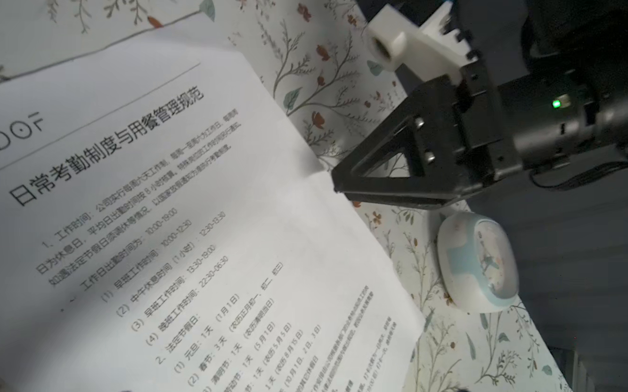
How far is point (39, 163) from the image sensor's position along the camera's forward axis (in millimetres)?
148

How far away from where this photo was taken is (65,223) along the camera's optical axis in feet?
0.478

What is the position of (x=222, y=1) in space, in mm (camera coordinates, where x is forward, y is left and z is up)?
(263, 74, 143)

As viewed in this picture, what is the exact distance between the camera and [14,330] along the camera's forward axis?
12.1cm

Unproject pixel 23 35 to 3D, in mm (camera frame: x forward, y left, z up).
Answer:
(163, 152, 78)

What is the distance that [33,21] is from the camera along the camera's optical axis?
16.8 cm

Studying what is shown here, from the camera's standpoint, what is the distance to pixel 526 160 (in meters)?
0.213

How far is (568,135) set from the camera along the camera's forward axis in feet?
0.681

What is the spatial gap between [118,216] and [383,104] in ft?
0.957

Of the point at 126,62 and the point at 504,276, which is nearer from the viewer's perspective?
the point at 126,62

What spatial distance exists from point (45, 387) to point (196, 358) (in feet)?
0.216

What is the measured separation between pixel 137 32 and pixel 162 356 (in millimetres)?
186

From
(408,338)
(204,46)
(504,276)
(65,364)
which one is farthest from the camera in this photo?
(504,276)

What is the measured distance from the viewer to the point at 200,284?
177 millimetres

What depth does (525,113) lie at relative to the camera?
0.206 m

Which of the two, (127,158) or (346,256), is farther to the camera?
(346,256)

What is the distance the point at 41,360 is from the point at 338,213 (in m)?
0.206

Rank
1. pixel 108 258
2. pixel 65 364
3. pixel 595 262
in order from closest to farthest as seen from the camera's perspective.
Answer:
pixel 65 364 → pixel 108 258 → pixel 595 262

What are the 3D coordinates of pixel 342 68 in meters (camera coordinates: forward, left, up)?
(0.340, -0.028, 0.119)

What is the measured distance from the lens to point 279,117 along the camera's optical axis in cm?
26.0

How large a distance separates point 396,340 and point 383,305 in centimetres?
2.9

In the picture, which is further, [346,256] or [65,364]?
[346,256]

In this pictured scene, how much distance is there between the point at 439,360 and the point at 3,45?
1.211ft
